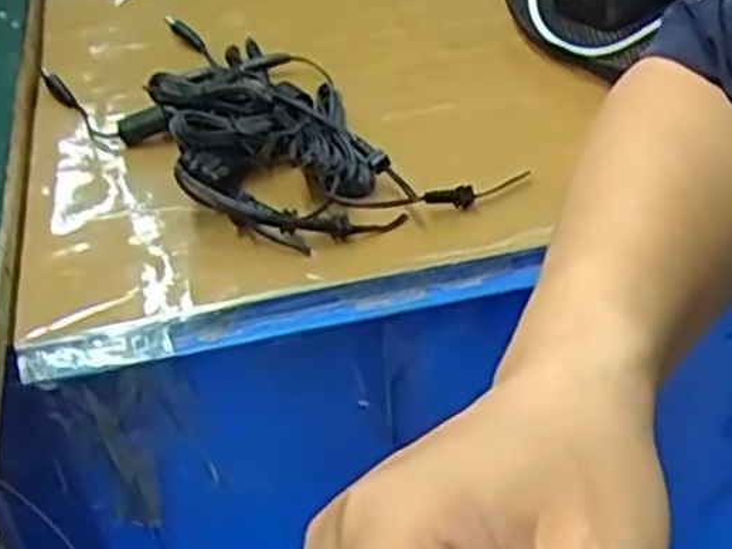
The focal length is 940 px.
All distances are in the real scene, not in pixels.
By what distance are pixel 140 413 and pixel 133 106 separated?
0.611ft

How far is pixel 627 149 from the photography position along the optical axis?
347 mm

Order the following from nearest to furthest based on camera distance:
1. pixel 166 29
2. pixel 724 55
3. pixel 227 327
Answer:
1. pixel 724 55
2. pixel 227 327
3. pixel 166 29

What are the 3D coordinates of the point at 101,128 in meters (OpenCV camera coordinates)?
(-0.147, -0.081, 0.522)

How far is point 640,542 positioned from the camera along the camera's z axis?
0.204 m

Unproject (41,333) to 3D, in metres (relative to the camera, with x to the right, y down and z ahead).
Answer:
(-0.136, 0.025, 0.395)

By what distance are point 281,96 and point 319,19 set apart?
13.5cm

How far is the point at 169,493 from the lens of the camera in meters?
0.465

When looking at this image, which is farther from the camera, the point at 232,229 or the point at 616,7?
the point at 616,7

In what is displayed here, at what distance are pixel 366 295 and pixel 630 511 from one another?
0.703 feet

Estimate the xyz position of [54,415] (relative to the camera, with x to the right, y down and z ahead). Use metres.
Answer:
(-0.136, 0.061, 0.410)

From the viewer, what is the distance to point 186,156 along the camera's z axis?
1.453 feet

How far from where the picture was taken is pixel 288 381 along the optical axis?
432 mm

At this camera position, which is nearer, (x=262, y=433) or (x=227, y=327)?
(x=227, y=327)

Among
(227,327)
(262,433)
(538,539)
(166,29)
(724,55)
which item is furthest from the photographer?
(166,29)

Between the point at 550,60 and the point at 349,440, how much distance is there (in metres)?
0.266

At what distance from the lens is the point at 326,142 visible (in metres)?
0.457

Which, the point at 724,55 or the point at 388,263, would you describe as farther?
the point at 388,263

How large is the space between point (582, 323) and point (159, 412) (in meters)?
0.231

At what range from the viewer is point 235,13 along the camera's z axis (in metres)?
0.654

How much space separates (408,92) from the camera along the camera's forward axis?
552 mm

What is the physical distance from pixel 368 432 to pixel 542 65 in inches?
9.94

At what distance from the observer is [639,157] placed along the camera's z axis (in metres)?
0.340
